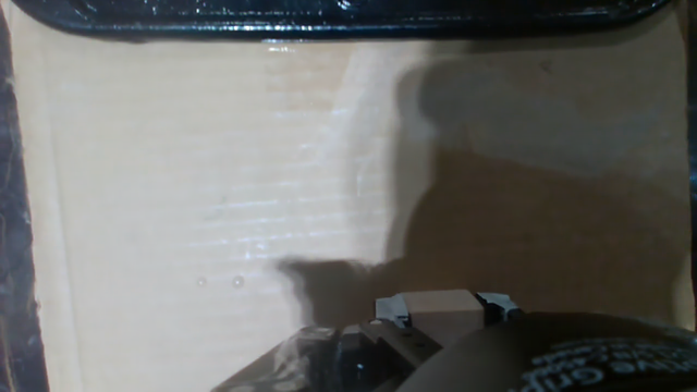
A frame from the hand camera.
Operator: What's the distance from my viewpoint to pixel 66,160, in cm? Tell me briefly.
Robot: Depth: 21.3 cm.
Operator: Can you tell how far pixel 144,223 is from the camera, in cm? Tell me briefly.
Robot: Close to 21.6 cm.
Operator: Kindly provide the distance between pixel 46,142 and pixel 66,160. [cm] Tell me briefly.
Robot: Looks like 1.2 cm.
Operator: How far into the scene is pixel 46,142, counting from the camera, in cm? Tell me briefly.
Robot: The camera is 21.3 cm from pixel 46,142.
